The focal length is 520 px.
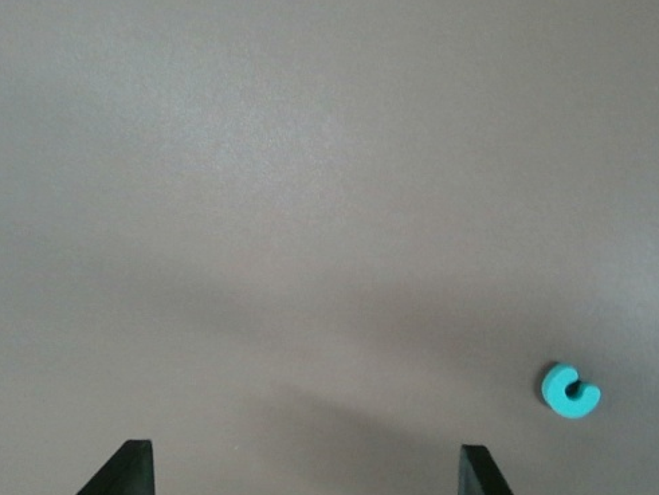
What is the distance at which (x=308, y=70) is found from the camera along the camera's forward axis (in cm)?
26.0

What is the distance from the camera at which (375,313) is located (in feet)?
0.859

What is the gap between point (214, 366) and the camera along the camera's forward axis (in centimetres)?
27.2

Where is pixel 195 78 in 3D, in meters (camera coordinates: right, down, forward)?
(-0.067, -0.085, 0.266)

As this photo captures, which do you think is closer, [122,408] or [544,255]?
[544,255]

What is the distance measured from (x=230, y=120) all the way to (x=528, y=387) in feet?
0.659

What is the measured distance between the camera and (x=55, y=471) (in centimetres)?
28.5

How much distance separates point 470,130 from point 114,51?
0.600ft

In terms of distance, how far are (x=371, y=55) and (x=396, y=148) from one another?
0.046m

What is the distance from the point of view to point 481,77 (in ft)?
0.824

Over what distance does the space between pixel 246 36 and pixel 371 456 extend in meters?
0.222

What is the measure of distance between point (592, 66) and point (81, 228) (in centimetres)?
26.7

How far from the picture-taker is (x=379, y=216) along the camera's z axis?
25.9cm

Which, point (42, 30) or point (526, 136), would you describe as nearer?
point (526, 136)

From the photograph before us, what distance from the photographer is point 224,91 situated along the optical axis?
264mm

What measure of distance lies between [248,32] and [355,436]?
21.1 cm

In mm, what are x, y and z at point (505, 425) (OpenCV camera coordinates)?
(89, 91, 257)

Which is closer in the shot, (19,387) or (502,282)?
(502,282)

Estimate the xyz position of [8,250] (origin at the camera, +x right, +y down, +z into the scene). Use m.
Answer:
(-0.172, 0.002, 0.281)

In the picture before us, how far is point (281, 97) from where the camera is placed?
10.30 inches

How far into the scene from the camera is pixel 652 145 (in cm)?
24.4
